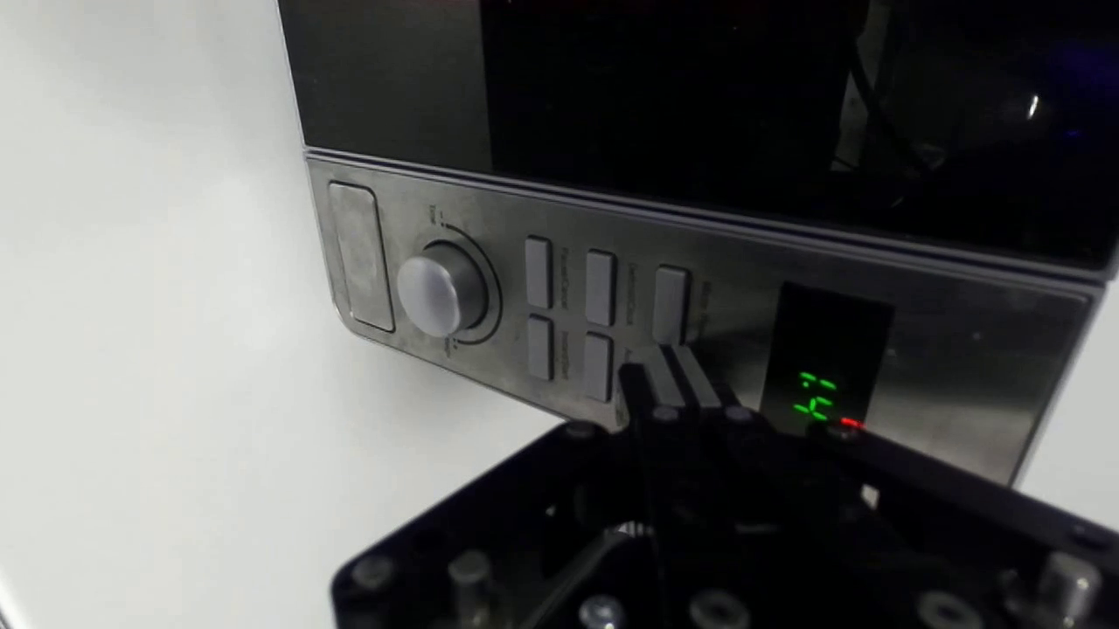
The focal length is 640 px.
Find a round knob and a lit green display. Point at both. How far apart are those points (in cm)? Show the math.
Round knob: at (442, 288), depth ≈ 20.3 cm
Lit green display: at (825, 383), depth ≈ 14.6 cm
Offset in the image plane ≈ 10.1 cm
Depth offset = 20.3 - 14.6 = 5.7 cm
Total distance = √(offset in the image plane² + depth offset²) = √(10.1² + 5.7²) = 11.6 cm
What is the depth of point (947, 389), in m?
0.131
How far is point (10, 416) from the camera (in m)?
0.189
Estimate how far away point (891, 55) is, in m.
0.117
